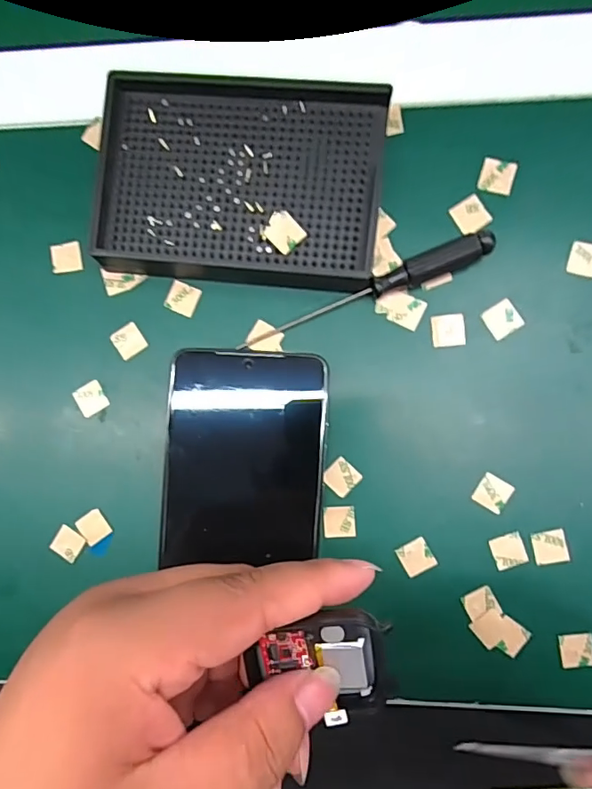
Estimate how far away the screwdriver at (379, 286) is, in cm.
24.8
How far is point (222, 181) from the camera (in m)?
0.240
